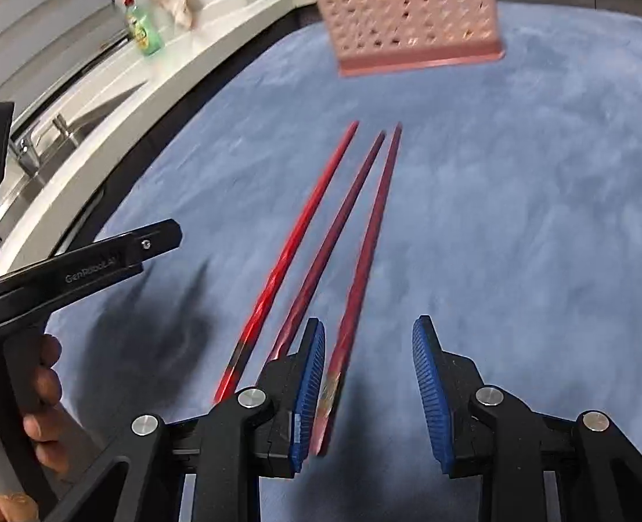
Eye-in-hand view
- the spot at (493, 475) compared to the spot at (379, 499), nearer: the spot at (493, 475)
- measured depth of the spot at (540, 367): 0.134m
- the spot at (165, 293) depth estimate: 0.252m
- distant one of the spot at (397, 330), the spot at (93, 213): the spot at (93, 213)
- the spot at (97, 199) distance from lens: 0.405m
- the spot at (93, 213) → the spot at (540, 367) length: 0.491m
